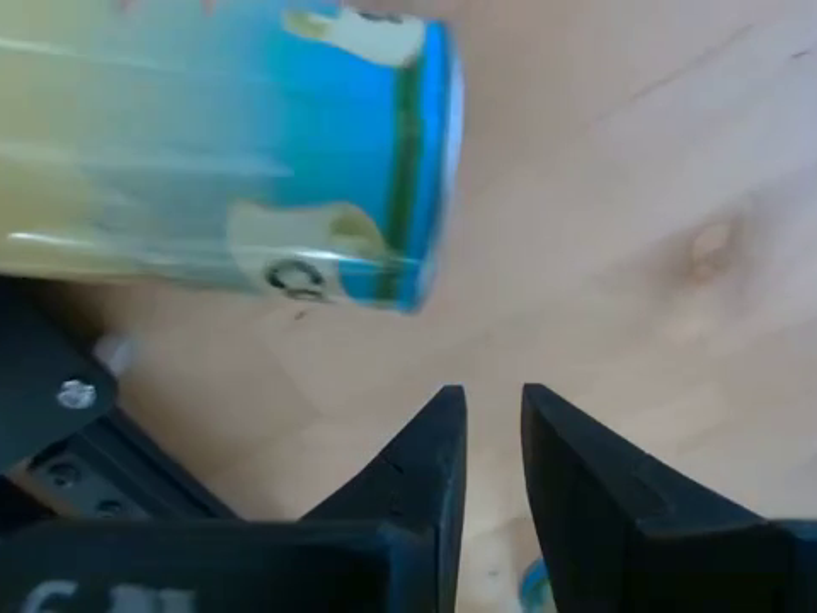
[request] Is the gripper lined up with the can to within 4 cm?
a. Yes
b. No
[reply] b
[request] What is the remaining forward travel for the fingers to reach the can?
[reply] 0.8 cm
